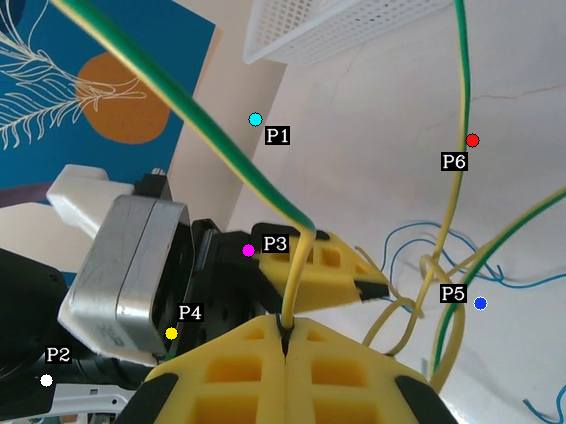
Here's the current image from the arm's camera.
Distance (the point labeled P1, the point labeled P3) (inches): 24
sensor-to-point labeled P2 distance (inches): 7
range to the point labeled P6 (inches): 13
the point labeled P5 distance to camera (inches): 11
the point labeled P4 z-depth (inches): 5
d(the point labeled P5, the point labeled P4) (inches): 10
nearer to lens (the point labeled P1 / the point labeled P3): point labeled P3
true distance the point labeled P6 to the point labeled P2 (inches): 15
